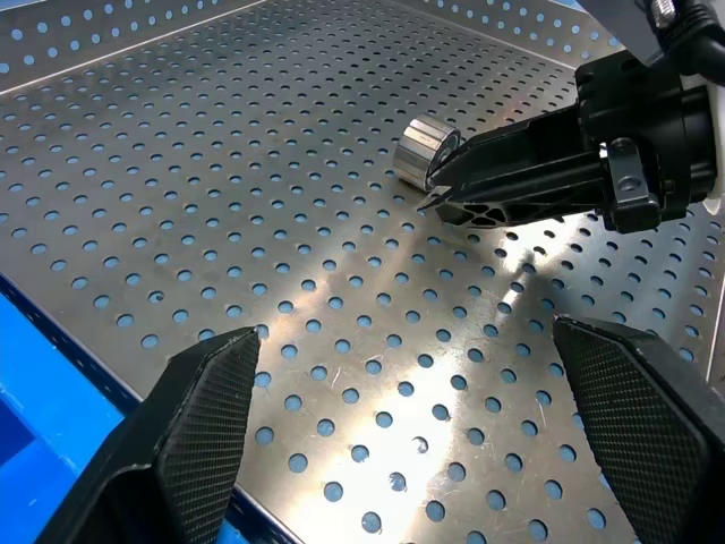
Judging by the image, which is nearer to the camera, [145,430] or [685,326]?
[145,430]

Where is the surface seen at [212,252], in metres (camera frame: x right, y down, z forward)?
(-0.074, -0.011, 0.219)

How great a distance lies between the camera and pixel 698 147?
0.479 feet

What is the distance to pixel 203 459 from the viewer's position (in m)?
0.071

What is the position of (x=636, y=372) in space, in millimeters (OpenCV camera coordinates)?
(45, 16, 73)

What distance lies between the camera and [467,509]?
0.149 metres

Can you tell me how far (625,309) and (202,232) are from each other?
216 millimetres

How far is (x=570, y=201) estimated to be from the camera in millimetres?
187

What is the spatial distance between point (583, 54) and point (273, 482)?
1.411ft

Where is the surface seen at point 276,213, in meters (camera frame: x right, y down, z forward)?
(-0.046, -0.033, 0.238)

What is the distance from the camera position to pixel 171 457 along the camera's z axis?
2.46 inches

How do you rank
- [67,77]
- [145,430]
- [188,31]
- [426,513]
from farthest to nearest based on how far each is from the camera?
[188,31] → [67,77] → [426,513] → [145,430]

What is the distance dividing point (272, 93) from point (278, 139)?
57 mm

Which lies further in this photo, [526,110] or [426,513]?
[526,110]

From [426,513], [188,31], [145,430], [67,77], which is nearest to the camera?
[145,430]

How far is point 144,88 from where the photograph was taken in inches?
11.94

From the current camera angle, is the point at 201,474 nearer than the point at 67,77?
Yes

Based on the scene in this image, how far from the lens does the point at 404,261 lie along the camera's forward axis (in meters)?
0.218

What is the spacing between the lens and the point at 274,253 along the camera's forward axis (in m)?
0.219

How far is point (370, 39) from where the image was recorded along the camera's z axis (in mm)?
390

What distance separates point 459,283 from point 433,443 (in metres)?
0.078

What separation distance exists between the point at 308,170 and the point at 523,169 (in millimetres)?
125

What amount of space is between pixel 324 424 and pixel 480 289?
0.098m
